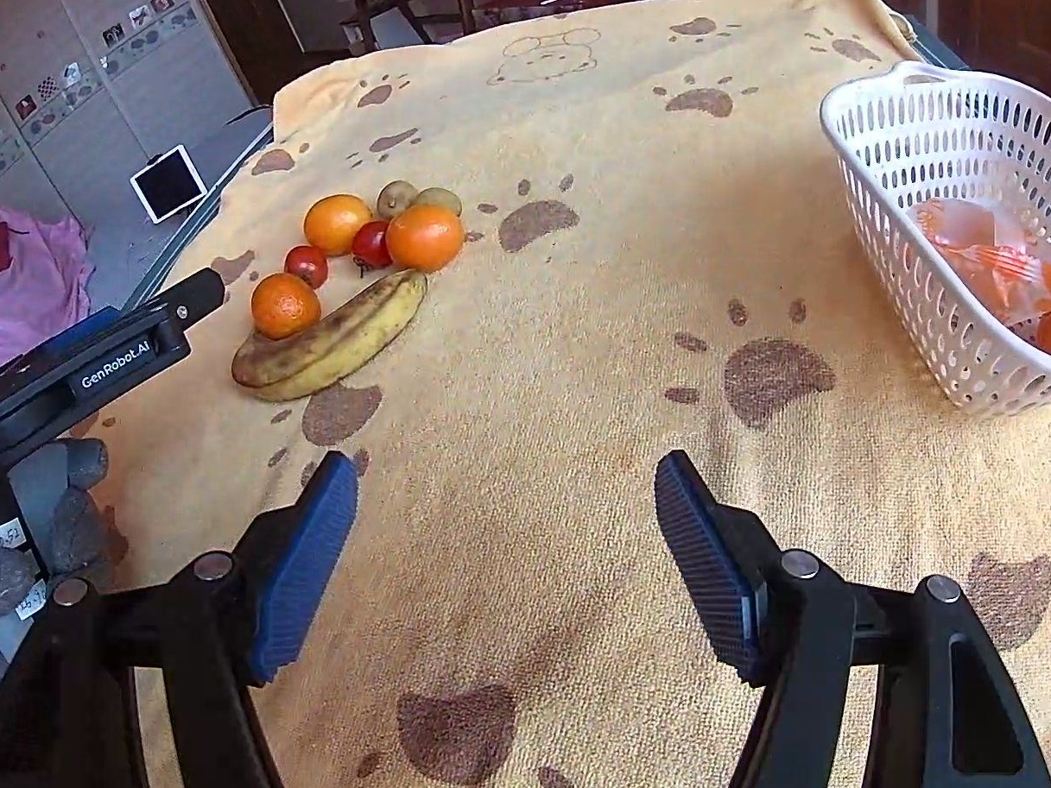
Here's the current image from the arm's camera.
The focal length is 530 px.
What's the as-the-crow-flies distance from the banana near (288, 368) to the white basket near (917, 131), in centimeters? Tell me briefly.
The 3D distance between the banana near (288, 368) and the white basket near (917, 131) comes to 32.4 cm.
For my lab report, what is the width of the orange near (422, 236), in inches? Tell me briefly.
The width across the orange near (422, 236) works out to 1.6 in.
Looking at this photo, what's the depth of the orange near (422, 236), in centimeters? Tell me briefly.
Measured from the camera, the orange near (422, 236) is 26.9 cm away.
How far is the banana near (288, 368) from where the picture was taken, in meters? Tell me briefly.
The banana near (288, 368) appears at a camera distance of 0.239 m.
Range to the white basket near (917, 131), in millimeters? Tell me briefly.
The white basket near (917, 131) sits 182 mm from the camera.
